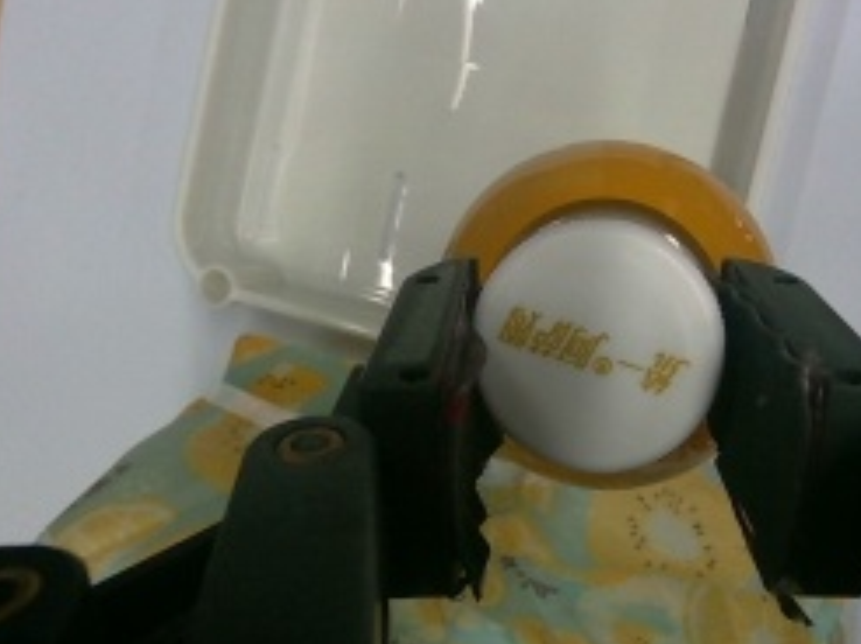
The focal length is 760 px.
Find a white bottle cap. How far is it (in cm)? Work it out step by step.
Pixel: (596, 306)
Endpoints: (589, 219), (614, 470)
Size in the image = √((614 - 589)² + (470 - 219)²) = 252 px
Actual size ≈ 3.1 cm
Depth = focal length · actual size / size in the image = 760 · 3.1 / 252 = 9.3 cm
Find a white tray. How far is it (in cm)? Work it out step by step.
Pixel: (481, 22)
Endpoints: (201, 106), (764, 106)
Size in the image = 764 - 201 = 563 px
Actual size ≈ 20.9 cm
Depth = focal length · actual size / size in the image = 760 · 20.9 / 563 = 28.2 cm
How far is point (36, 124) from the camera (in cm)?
33.1
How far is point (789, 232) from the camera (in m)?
0.28
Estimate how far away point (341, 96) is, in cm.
30.5
